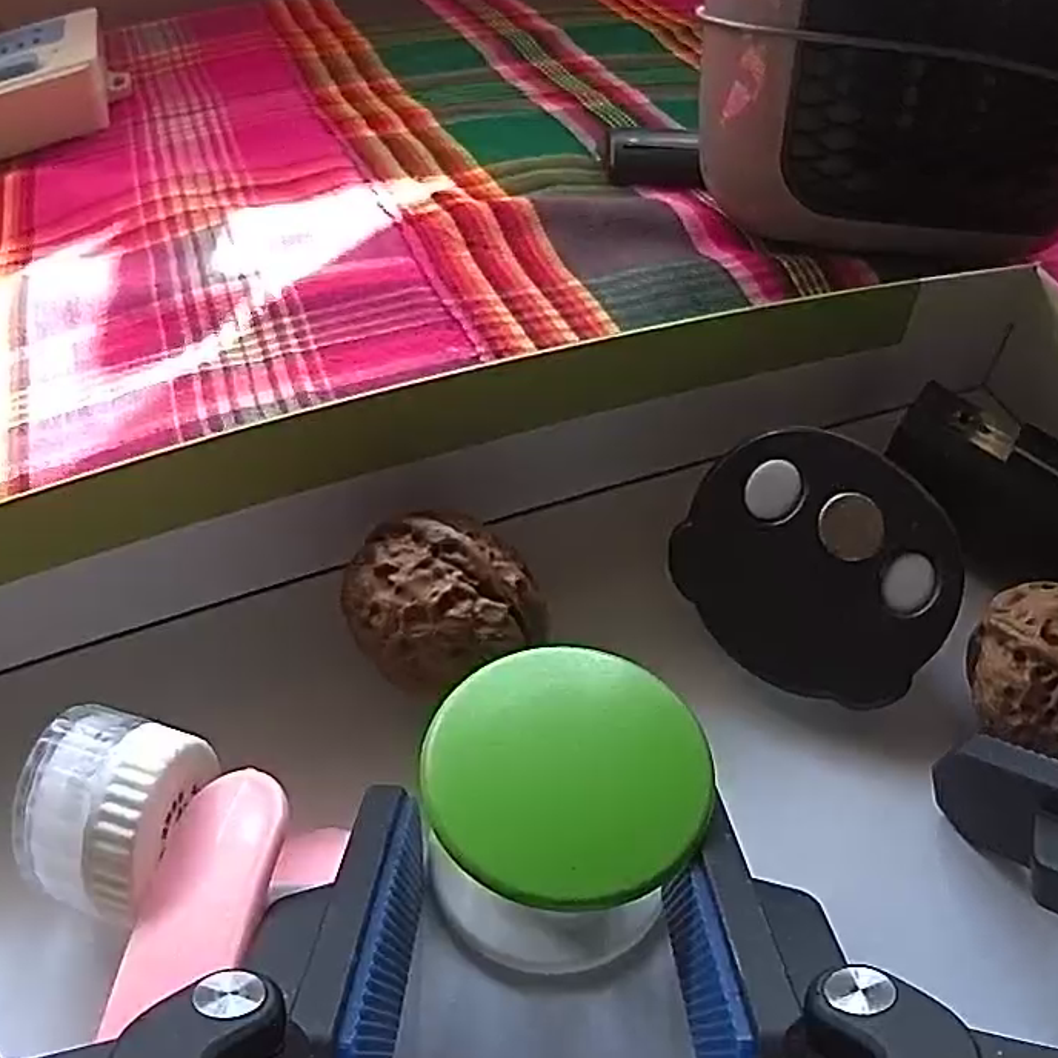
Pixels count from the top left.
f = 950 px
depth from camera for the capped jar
100mm
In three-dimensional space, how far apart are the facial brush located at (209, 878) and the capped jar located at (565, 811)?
41mm
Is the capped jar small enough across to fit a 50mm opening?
yes
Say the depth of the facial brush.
98mm
